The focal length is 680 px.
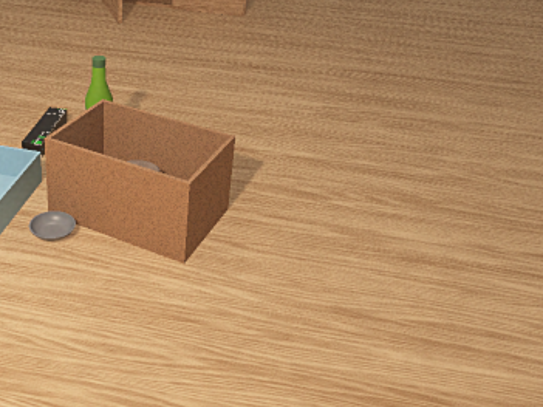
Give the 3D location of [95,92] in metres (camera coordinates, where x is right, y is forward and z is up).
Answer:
(-0.376, 1.418, 0.237)

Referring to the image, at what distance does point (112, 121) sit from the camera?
1383mm

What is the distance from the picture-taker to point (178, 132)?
133.8cm

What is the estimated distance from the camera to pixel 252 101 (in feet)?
6.027

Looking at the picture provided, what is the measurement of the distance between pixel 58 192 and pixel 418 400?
0.712 metres

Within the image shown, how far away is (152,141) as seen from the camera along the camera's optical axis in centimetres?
137.2

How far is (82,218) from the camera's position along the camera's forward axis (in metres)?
1.277

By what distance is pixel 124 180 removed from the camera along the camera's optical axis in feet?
3.910

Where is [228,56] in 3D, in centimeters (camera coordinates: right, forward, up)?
(-13.2, 208.9, 45.4)

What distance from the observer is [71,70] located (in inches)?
74.09

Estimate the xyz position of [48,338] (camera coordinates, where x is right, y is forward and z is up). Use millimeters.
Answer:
(-344, 1045, -210)

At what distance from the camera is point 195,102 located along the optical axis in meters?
1.792

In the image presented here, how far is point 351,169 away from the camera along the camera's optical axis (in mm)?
1593
